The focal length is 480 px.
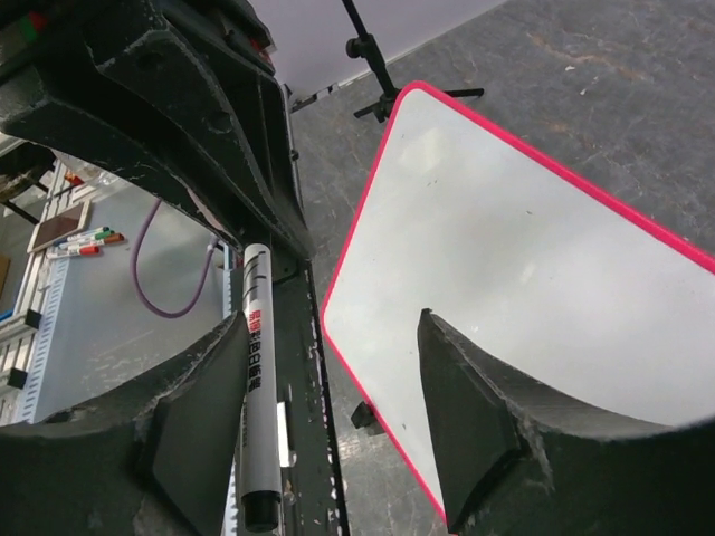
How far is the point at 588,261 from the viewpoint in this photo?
28.2 cm

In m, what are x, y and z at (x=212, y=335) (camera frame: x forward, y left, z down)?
(0.119, 0.036, 0.017)

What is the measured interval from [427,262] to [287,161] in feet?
0.670

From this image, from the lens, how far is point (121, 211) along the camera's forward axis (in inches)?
34.25

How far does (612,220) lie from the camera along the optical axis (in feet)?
0.884

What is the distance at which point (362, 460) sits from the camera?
46.7 centimetres

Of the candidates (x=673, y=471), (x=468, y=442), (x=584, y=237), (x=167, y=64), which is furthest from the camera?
(x=584, y=237)

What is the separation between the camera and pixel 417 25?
2.624ft

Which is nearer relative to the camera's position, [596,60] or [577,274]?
[577,274]

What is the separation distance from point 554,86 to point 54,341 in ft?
2.699

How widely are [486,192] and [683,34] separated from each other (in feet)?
1.384

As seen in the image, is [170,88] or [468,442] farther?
[170,88]

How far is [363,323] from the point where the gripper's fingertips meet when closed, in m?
0.321

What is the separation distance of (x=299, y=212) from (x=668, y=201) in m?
0.418

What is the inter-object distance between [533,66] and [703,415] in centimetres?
51.8

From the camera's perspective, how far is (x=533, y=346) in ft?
1.034

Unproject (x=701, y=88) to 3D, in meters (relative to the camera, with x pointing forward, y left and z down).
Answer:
(0.519, -0.361, -0.189)

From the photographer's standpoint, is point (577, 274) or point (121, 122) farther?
point (577, 274)

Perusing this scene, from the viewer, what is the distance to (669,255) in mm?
247

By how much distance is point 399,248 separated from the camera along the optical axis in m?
0.419

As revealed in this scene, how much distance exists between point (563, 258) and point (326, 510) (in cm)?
32.6

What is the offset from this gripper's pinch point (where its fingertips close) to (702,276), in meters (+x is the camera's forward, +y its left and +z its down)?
(0.087, -0.172, -0.013)

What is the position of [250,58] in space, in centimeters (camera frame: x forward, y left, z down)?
(18.3, 4.1, -8.0)

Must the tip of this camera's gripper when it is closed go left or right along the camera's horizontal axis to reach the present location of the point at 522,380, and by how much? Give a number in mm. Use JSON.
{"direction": "right", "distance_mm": 39}

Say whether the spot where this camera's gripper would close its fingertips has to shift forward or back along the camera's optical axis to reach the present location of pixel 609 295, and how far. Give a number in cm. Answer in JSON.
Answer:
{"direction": "forward", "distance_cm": 12.4}

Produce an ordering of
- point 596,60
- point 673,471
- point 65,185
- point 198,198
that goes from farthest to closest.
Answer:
point 65,185 > point 596,60 > point 198,198 > point 673,471

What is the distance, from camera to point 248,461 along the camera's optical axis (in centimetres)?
12.6
